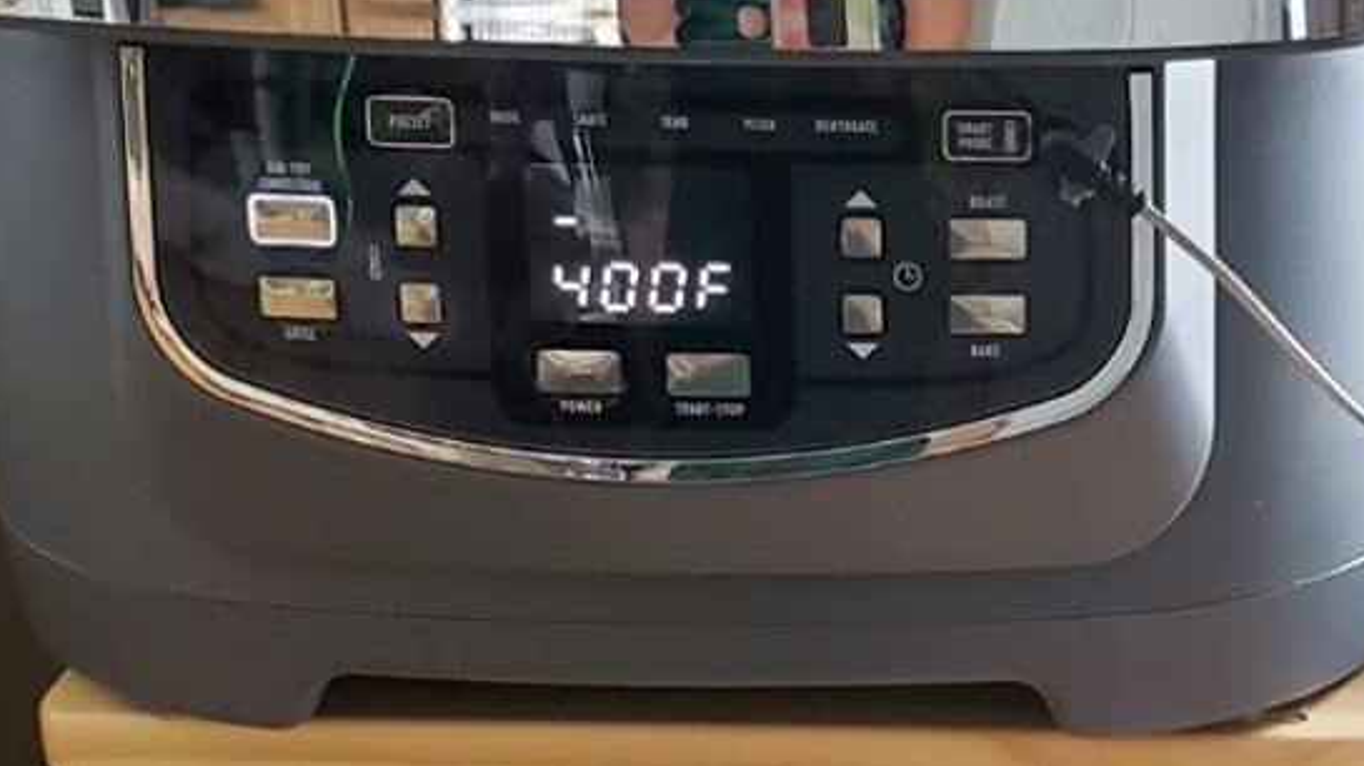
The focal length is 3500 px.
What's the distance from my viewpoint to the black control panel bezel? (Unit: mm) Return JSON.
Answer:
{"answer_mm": 760}
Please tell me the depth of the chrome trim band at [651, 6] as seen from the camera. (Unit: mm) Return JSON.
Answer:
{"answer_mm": 726}
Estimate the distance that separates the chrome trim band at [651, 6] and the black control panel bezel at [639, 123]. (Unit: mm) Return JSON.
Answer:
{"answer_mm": 43}
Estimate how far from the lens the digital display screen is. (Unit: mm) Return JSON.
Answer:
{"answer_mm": 768}
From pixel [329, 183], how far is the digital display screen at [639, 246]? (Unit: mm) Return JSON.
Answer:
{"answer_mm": 69}
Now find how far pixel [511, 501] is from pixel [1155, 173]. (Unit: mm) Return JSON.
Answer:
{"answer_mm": 160}
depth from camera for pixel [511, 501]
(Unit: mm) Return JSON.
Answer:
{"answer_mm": 771}
